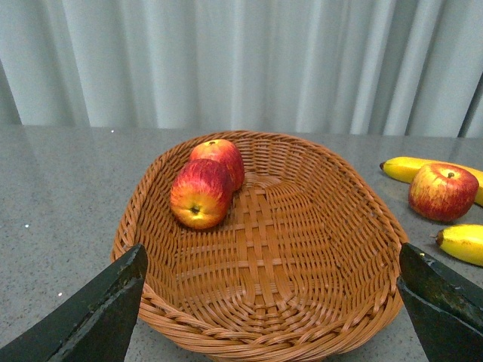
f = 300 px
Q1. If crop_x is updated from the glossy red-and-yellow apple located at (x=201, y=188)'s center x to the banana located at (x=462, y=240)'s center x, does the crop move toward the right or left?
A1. right

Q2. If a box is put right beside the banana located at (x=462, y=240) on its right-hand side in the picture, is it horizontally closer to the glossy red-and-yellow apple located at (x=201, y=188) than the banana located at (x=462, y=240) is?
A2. no

